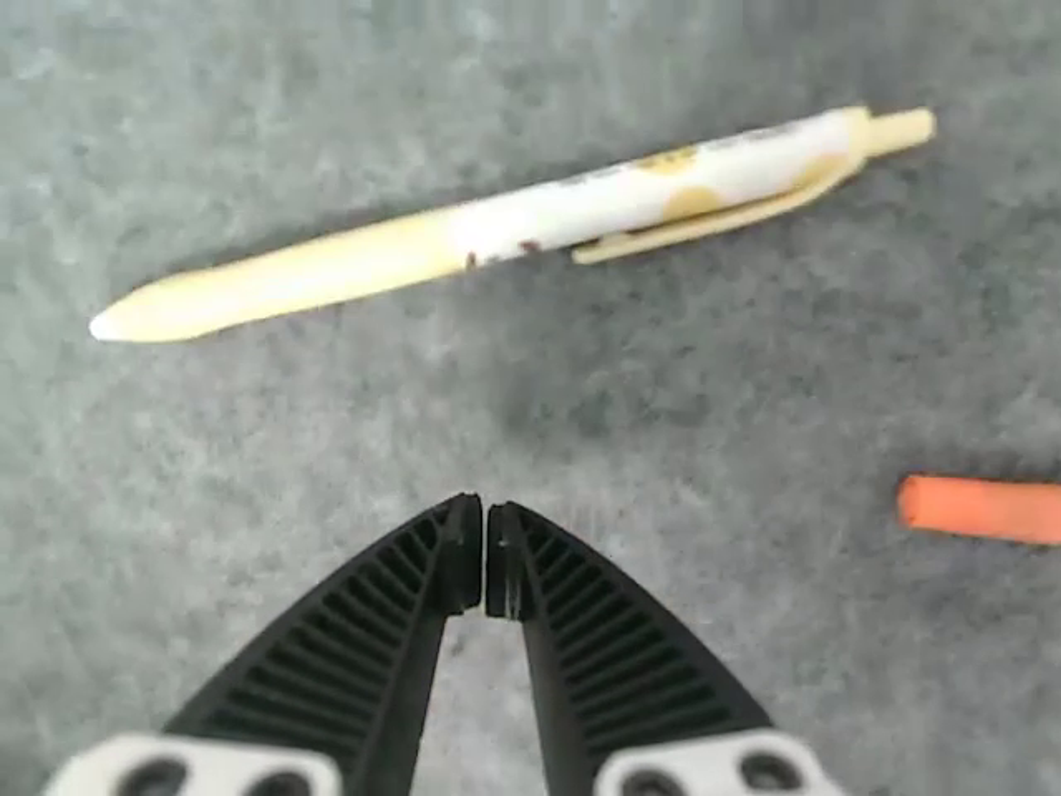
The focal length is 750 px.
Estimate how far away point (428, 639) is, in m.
0.106
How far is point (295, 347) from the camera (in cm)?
13.9
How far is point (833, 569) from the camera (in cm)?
14.0
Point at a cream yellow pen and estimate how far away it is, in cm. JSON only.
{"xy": [496, 224], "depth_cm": 12.3}
